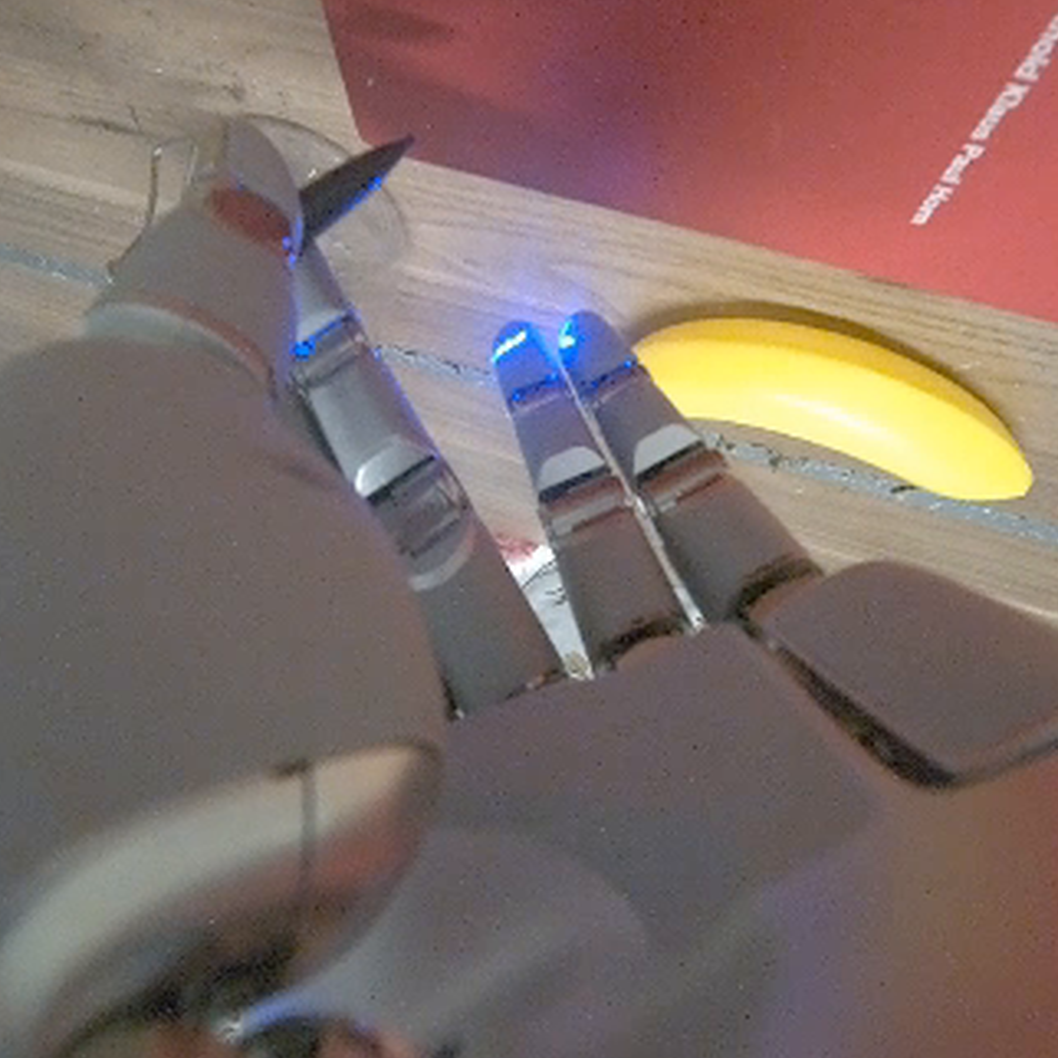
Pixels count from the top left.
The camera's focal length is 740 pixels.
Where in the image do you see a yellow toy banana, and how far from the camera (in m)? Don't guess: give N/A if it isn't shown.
<839, 405>, 0.25m

